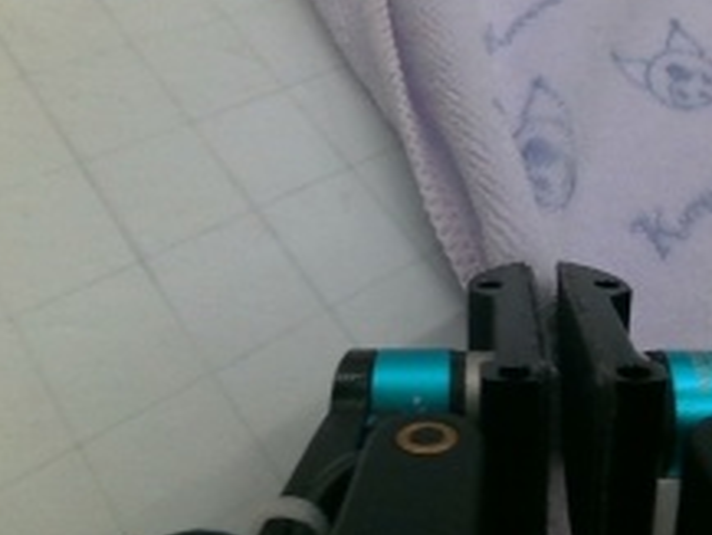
the depth at the white gridded mat @ x=24, y=228?
Roughly 0.125 meters.
which one is more distant the point at x=27, y=474 or the point at x=178, y=44
The point at x=178, y=44.
Checking: how far is the point at x=155, y=188 from my camera right now?
Roughly 0.131 meters.
Out of the point at x=670, y=11 and the point at x=611, y=320, which one is the farther away?
The point at x=670, y=11.
